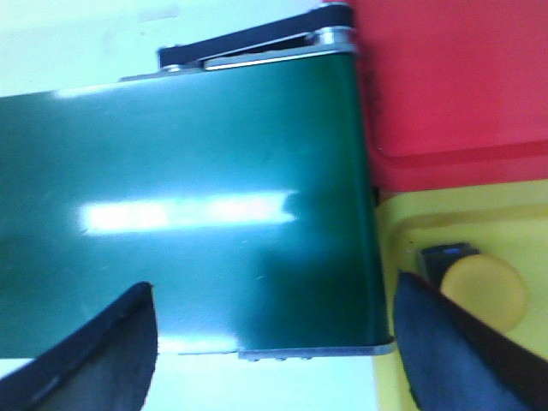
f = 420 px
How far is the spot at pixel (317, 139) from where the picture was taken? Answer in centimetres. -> The depth is 21 centimetres.
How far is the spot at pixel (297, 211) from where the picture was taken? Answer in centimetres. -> The depth is 21 centimetres.
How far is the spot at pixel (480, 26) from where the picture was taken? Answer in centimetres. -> The depth is 27 centimetres.
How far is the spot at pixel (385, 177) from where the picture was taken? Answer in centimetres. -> The depth is 24 centimetres.
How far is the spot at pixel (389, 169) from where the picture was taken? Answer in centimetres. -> The depth is 24 centimetres.
